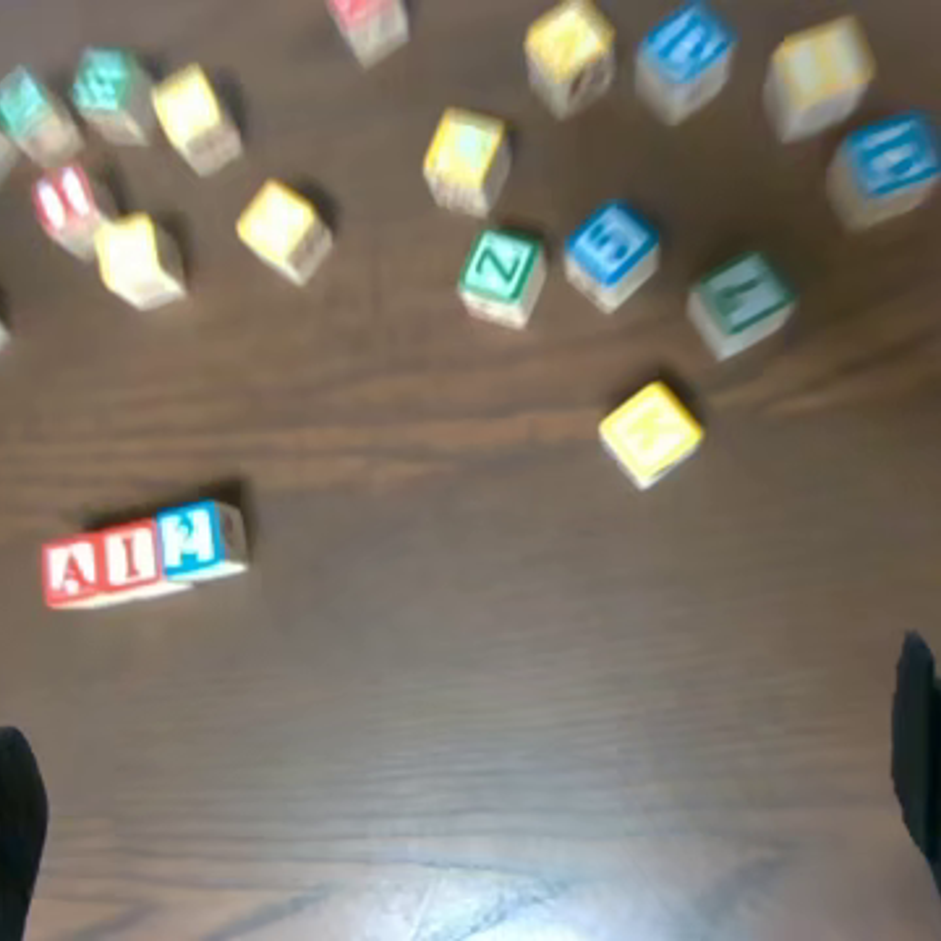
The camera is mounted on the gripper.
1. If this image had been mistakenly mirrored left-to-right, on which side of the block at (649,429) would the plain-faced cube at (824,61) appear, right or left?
left
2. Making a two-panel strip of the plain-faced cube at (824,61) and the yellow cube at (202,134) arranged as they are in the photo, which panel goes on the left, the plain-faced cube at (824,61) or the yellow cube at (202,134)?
the yellow cube
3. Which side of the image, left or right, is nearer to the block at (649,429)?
right
